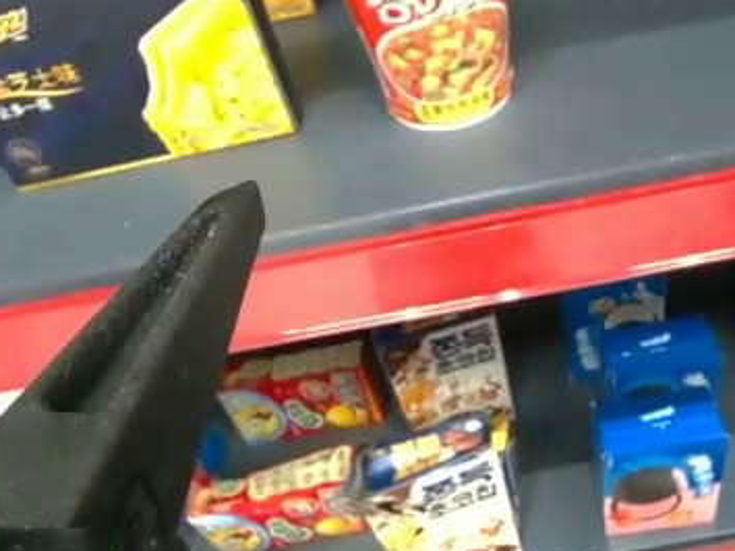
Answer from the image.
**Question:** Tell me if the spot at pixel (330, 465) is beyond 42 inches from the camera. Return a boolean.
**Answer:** false

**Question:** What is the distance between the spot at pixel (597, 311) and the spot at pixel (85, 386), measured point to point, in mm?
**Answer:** 554 millimeters

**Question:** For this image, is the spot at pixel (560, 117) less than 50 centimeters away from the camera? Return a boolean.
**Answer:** true

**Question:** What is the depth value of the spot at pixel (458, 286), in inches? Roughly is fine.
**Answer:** 12 inches

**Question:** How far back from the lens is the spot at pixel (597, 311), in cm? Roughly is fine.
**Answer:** 59 centimeters

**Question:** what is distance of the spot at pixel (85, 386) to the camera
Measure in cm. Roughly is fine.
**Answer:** 9 centimeters

